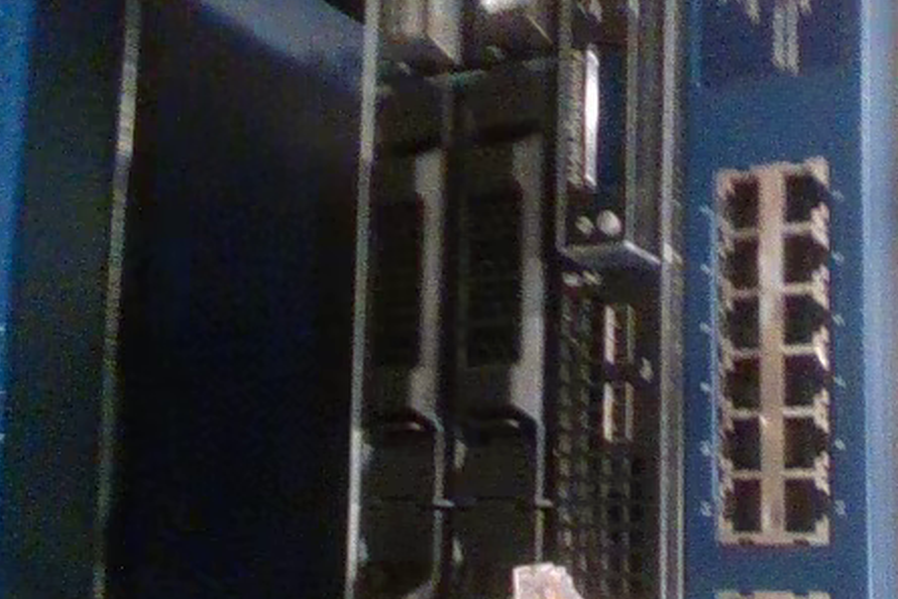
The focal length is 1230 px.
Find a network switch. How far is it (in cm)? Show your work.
Location: (800, 351)
Opposite edges: (773, 164), (773, 545)
Span in pixels = 545 - 164 = 381 px
Real span ≈ 8.8 cm
Distance from the camera = focal length × real span / span in pixels = 1230 × 8.8 / 381 = 28.4 cm
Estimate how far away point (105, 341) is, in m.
0.372
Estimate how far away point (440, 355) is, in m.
0.306
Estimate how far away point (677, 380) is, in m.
0.286
